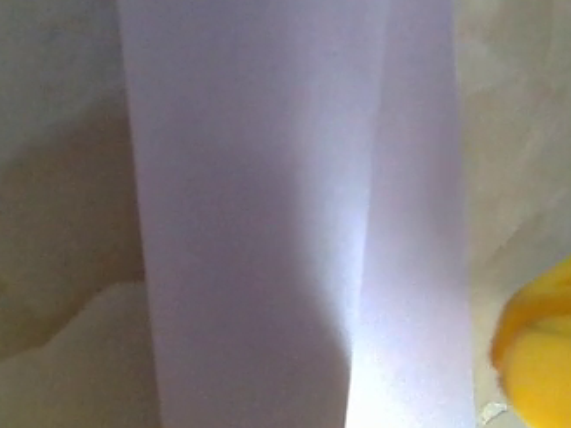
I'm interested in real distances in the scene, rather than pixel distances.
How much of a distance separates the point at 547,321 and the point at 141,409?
6.9 centimetres

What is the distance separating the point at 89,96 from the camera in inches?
3.34

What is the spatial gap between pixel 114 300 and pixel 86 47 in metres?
0.03

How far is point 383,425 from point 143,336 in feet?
0.23

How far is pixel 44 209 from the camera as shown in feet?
0.28

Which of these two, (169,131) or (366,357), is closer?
(169,131)

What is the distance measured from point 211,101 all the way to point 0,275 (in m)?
0.04

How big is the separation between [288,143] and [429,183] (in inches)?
2.92

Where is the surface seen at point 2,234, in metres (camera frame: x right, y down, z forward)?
(-0.034, 0.002, 0.081)

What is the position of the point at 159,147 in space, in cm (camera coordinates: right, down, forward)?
(-1.2, -0.7, 6.6)

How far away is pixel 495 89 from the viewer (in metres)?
0.14

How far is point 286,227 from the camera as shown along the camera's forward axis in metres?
0.07

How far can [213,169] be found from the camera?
6.5 cm

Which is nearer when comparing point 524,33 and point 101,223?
point 101,223

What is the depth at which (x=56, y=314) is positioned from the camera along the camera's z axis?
8.9cm

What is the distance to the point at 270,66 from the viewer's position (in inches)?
2.60

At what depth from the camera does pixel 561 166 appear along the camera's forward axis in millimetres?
168

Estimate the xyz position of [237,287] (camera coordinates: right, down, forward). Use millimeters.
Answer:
(-5, 7, 68)

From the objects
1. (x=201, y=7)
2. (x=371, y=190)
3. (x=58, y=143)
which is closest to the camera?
(x=201, y=7)

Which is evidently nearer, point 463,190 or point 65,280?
point 65,280

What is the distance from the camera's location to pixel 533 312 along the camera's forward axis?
4.91 inches

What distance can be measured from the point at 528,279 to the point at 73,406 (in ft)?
0.39

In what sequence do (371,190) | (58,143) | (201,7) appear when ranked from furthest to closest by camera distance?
(371,190) > (58,143) > (201,7)
